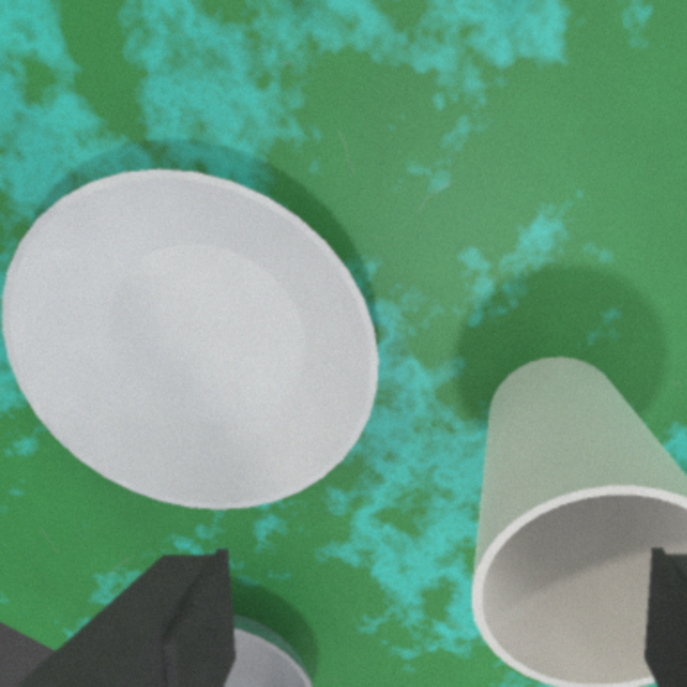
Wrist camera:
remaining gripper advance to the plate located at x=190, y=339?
8.1 inches
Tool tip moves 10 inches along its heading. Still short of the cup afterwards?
no
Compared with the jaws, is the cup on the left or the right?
right
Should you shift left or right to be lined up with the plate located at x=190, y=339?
left
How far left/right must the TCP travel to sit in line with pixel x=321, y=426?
left: 1.9 inches
